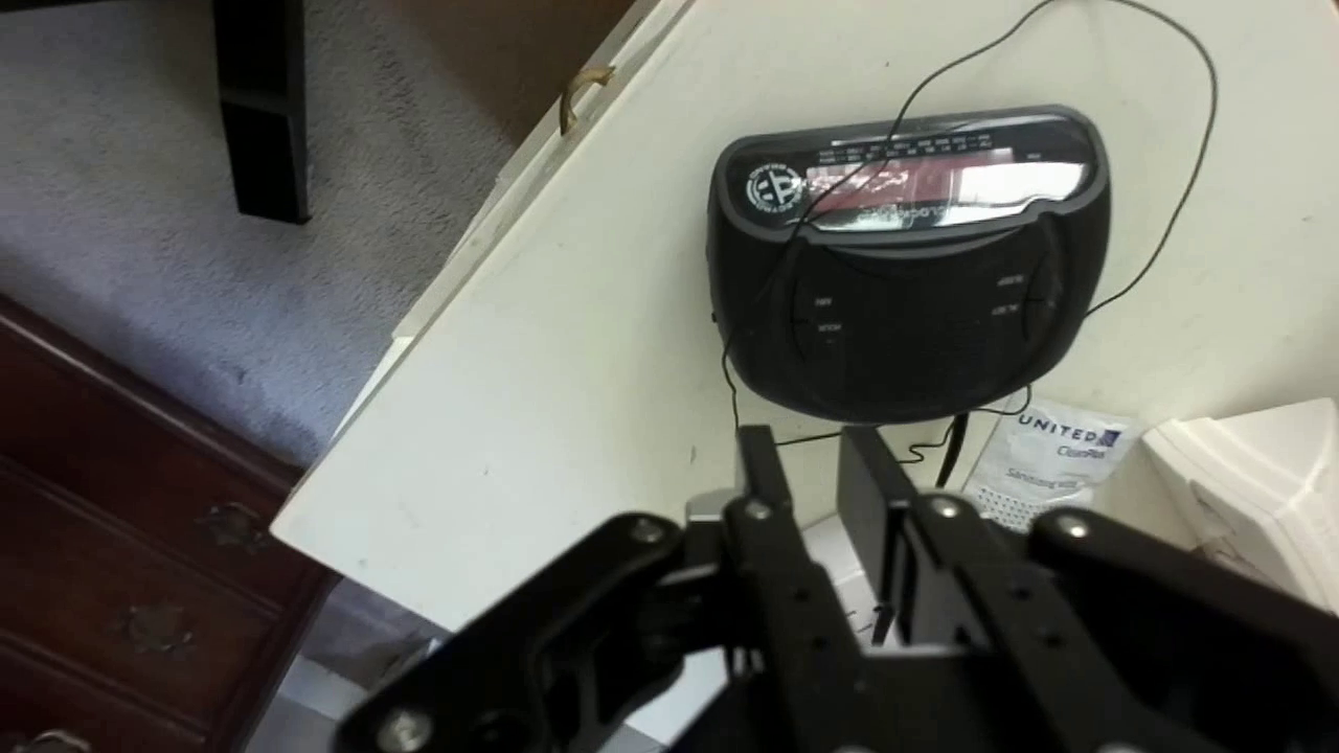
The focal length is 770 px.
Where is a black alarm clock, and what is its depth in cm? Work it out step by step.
Pixel: (908, 247)
Endpoints: (712, 291), (1105, 249)
Apparent size = sqrt((1105 - 712)^2 + (291 - 249)^2) = 395 px
True size: about 13.6 cm
Depth = focal length * true size / apparent size = 770 * 13.6 / 395 = 26.5 cm
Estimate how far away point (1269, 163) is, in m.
0.29
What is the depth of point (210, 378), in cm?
110.9
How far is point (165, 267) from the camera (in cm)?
101.7
